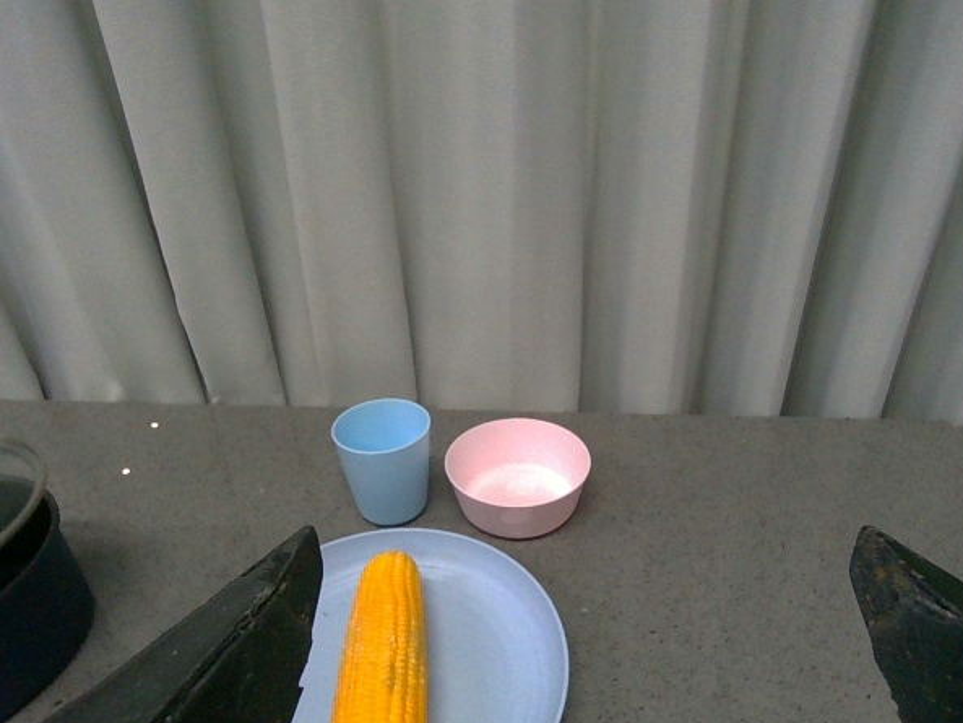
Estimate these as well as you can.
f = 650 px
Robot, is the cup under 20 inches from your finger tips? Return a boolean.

true

